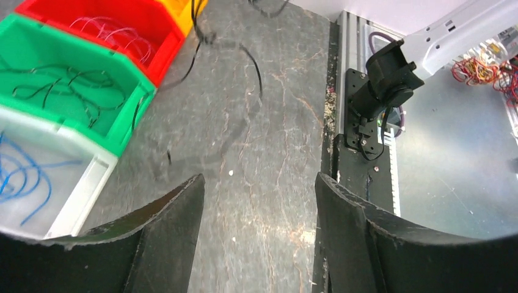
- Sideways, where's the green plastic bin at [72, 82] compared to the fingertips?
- 27.9 cm left
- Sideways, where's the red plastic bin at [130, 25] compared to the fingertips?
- 22.2 cm left
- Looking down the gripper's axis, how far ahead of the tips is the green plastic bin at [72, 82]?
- 24.2 cm
